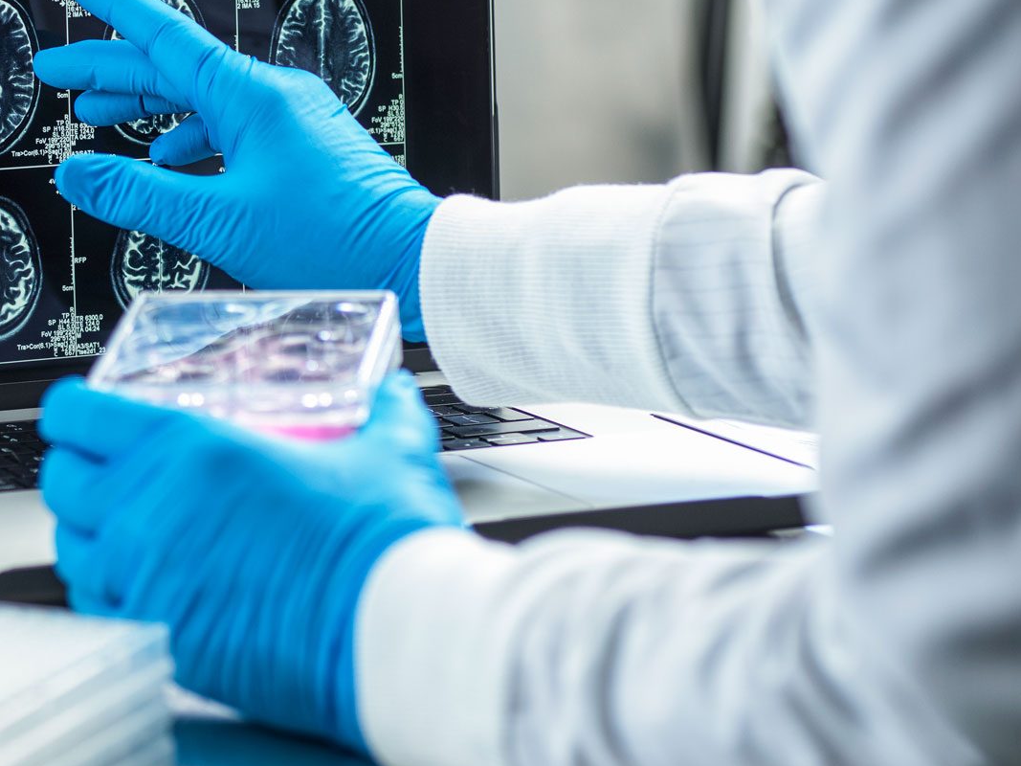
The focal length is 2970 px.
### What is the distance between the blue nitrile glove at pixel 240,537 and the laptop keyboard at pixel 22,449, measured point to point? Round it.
0.23 m

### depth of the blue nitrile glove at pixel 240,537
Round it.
0.85 m

